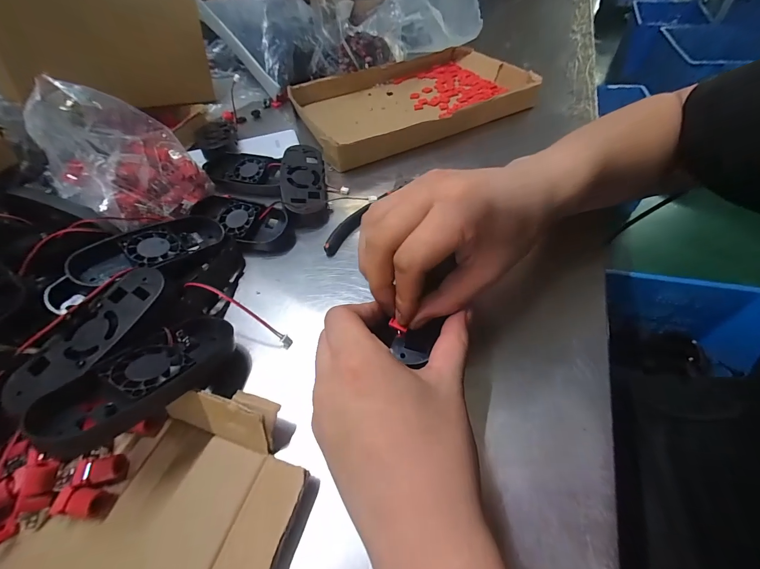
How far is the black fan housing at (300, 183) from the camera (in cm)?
37.4
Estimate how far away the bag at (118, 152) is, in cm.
32.6
